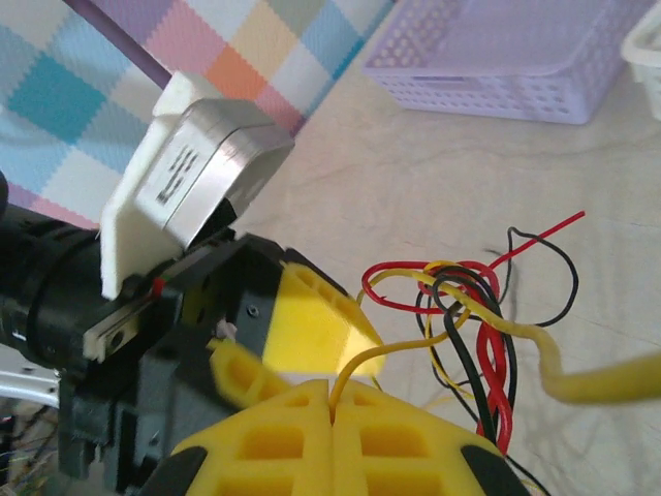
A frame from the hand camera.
Give me the direct distance from the point at (433,54) to the point at (107,352). In inches, please. Answer: ~21.2 inches.
Give me the direct distance from the point at (112,444) to the point at (157,309). In inches, please. Answer: ~1.7 inches.
Give me the direct distance from the point at (472,344) to the point at (371,146). In inches, please. Answer: ~12.0 inches.
Find the distance between the point at (112,444) and the camera. In inches, please. Answer: ~4.9 inches.
Distance of the point at (157,309) from the lens in inches? Answer: ~5.6 inches.
At what distance from the camera does the point at (80,377) appear in inches? Answer: ~4.9 inches.
The point at (107,352) — depth in inches? Answer: ~4.8 inches.
Which has the larger distance to the camera, the point at (472,344) or the point at (433,54)? Answer: The point at (433,54).
